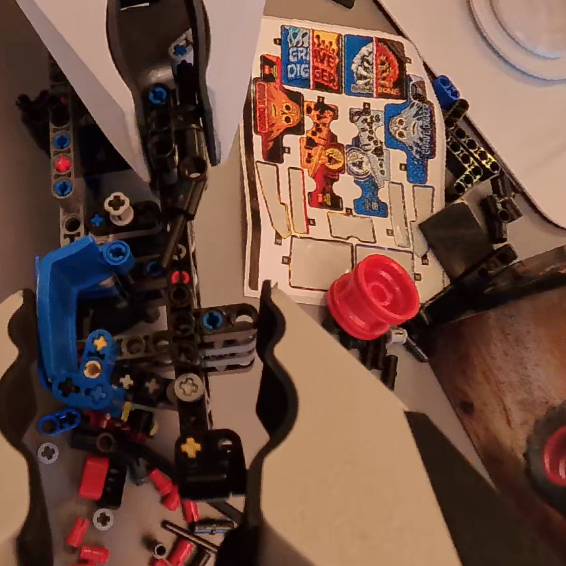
how far away is the spot at x=556, y=107 from the camera in this shot
1. 35.5 cm
2. 19.3 cm
1
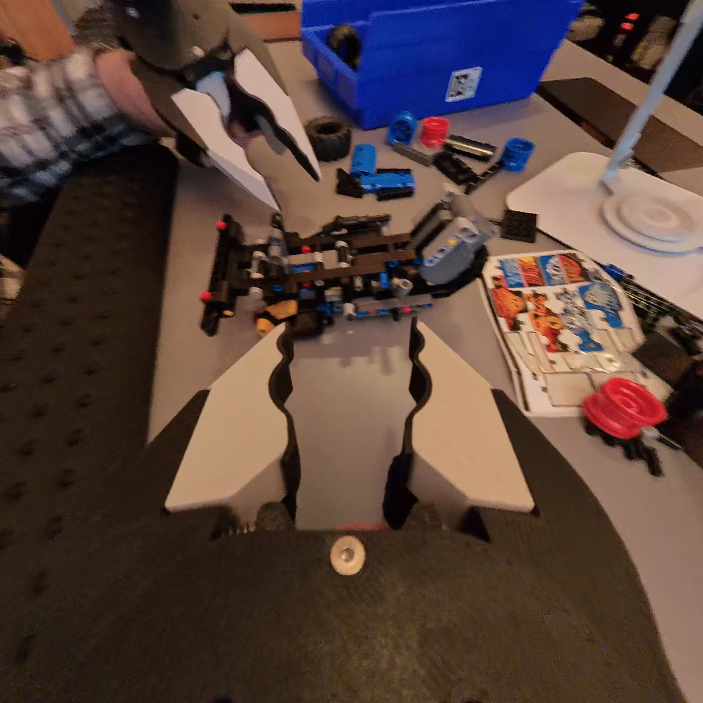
how far away is the spot at x=352, y=424 from the camera in this shot
1. 10.4 cm
2. 33.5 cm
3. 18.6 cm
3
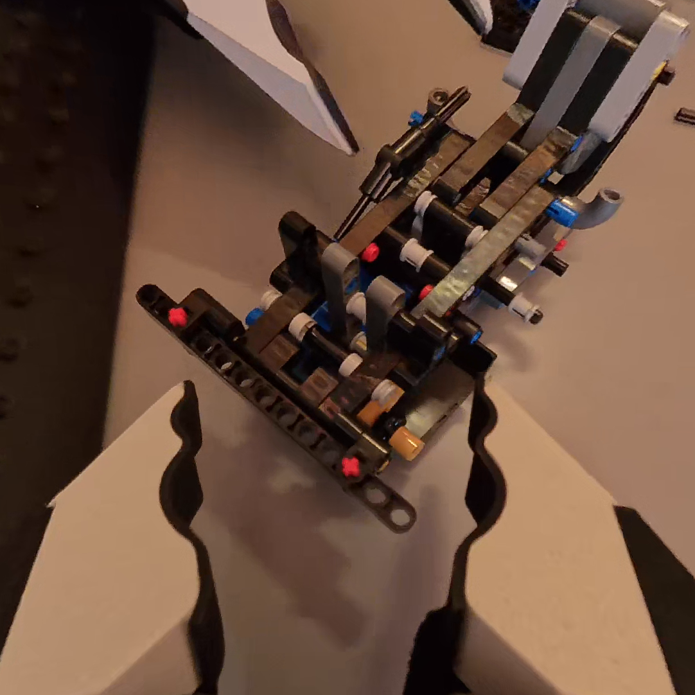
how far away is the spot at x=361, y=449 from the camera in this shot
1. 8.0 cm
2. 13.2 cm
3. 21.9 cm
4. 4.8 cm
2
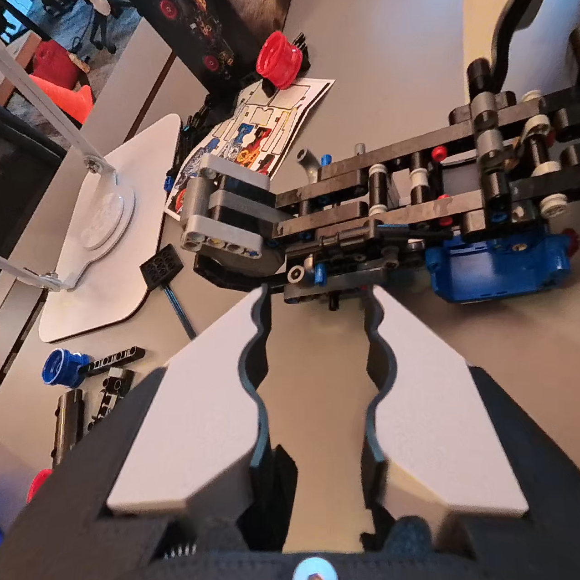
how far away is the spot at x=227, y=415 from the camera in this shot
1. 7.8 cm
2. 11.0 cm
1
